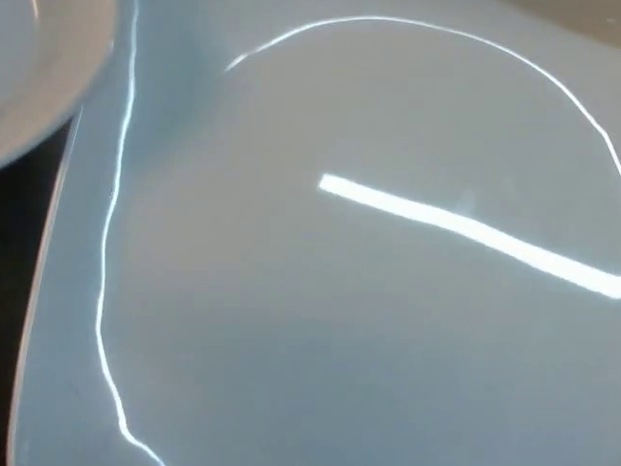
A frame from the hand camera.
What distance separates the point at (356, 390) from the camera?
Approximately 31.8 cm

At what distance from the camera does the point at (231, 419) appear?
Approximately 31.8 cm

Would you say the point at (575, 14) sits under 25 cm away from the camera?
No

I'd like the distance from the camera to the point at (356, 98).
Approximately 33.2 cm

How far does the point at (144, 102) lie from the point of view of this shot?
Approximately 33.0 cm

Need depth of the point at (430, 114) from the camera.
Approximately 33.1 cm

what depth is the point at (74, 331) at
Approximately 31.9 cm

